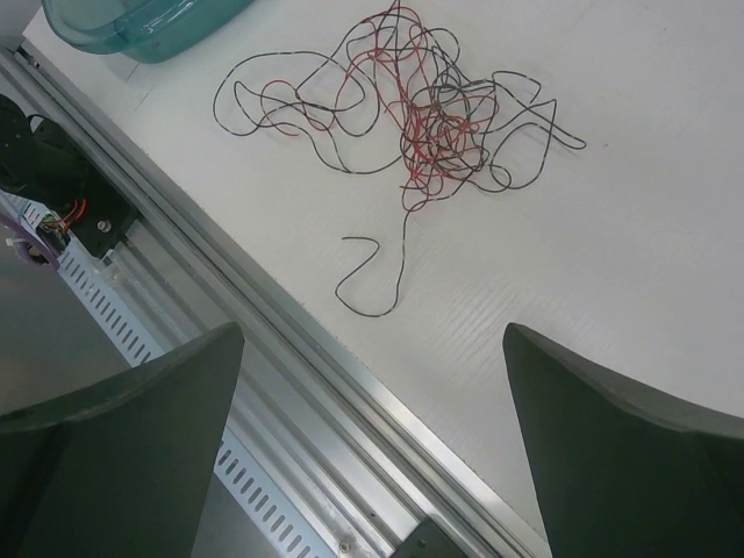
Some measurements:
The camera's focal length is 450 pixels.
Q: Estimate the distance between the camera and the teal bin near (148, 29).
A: approx. 42.2 centimeters
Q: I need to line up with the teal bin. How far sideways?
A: left: 21.1 centimeters
